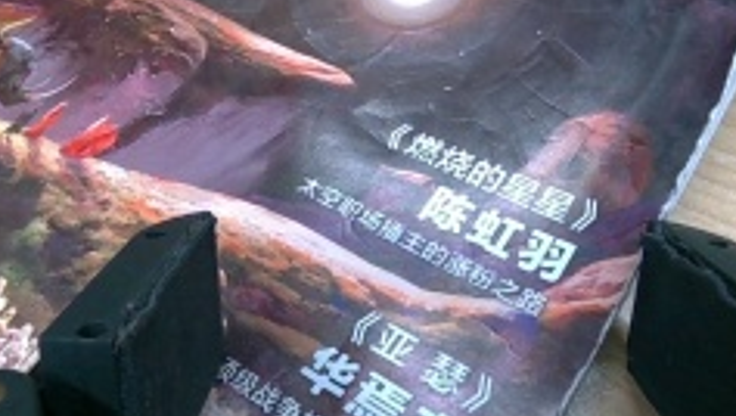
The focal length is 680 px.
How far away from the viewer does the magazine at <336, 150> sit? No need to be exact.

11cm.

How far away from the viewer does the point at <368, 346> sit? No need to be exact.

9cm.

How far away from the viewer does the point at <13, 284> sit? No need to be exact.

10cm.

How far away from the viewer does the point at <147, 321> sit? No need to be exact.

7cm.

How far away from the viewer does the point at <380, 76> sit? No need to be exact.

12cm.

How far away from the viewer does the point at <1, 94> sit? No need to be exact.

13cm.

How far away from the viewer does the point at <346, 333> sit? No need to be exact.

9cm.

distance camera the point at <82, 72>
No need to be exact.

13cm.

